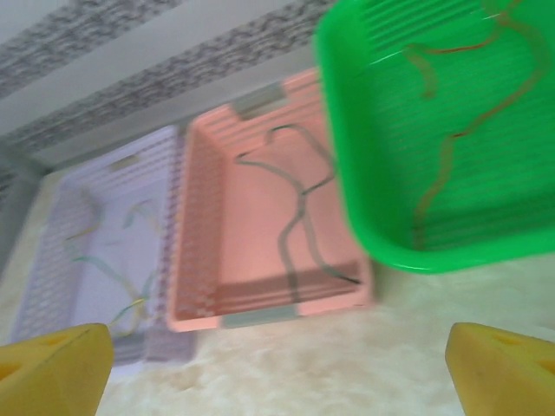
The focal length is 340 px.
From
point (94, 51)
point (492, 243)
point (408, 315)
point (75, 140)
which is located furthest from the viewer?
point (75, 140)

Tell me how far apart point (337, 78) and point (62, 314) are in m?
0.522

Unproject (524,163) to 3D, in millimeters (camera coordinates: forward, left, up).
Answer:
(338, -247, 48)

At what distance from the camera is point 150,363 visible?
0.347 metres

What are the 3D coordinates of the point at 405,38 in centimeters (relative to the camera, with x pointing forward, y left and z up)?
(45.4, -17.2, 23.3)

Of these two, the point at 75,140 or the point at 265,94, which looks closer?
the point at 265,94

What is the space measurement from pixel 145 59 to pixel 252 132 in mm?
240

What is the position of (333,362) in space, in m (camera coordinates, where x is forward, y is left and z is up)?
(0.339, -0.056, -0.151)

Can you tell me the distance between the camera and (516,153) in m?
0.346

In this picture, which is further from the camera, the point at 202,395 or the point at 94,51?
the point at 94,51

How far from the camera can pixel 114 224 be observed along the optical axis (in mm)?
595

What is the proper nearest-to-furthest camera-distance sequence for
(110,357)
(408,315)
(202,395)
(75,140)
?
(110,357) → (408,315) → (202,395) → (75,140)

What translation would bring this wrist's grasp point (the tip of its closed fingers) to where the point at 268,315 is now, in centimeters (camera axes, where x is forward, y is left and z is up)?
(20.8, 0.9, -5.7)

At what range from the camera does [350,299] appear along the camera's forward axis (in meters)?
0.276

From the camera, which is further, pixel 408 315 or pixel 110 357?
pixel 408 315

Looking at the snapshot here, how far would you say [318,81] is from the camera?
1.406 ft

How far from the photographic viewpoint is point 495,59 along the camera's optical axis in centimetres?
40.2

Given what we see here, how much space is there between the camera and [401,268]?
259 mm

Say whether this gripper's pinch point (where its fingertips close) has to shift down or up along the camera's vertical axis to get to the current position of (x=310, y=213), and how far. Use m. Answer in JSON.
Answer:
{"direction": "up", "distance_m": 0.033}

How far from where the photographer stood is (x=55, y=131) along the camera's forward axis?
28.74 inches

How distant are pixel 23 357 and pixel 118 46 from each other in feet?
1.954

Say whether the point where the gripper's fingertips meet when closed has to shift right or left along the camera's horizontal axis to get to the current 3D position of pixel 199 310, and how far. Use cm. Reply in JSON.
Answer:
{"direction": "left", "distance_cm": 8.9}

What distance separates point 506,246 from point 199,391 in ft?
1.128

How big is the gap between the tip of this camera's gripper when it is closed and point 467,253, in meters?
0.198

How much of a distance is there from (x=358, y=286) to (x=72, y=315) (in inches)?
17.66

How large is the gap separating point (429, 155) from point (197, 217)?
11.33 inches

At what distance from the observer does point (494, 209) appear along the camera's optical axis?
33.2 centimetres
